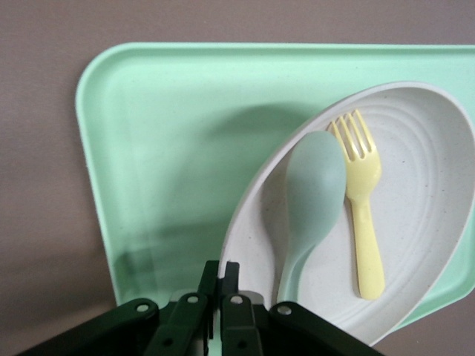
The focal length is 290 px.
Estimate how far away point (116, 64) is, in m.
0.153
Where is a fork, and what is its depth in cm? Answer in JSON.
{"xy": [357, 142], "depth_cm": 16.8}
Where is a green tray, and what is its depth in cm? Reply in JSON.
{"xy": [182, 120], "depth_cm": 17.3}
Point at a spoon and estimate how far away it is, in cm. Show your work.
Position in the image: (315, 178)
Edge pixels: (289, 215), (337, 219)
Size in the image = sqrt((337 - 289)**2 + (219 - 215)**2) = 48 px
Physical size ~ 2.7 cm
Distance = focal length * physical size / size in the image = 290 * 2.7 / 48 = 16.3 cm
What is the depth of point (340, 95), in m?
0.215
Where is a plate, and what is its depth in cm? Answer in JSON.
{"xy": [419, 126], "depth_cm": 18.0}
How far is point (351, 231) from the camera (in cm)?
20.5
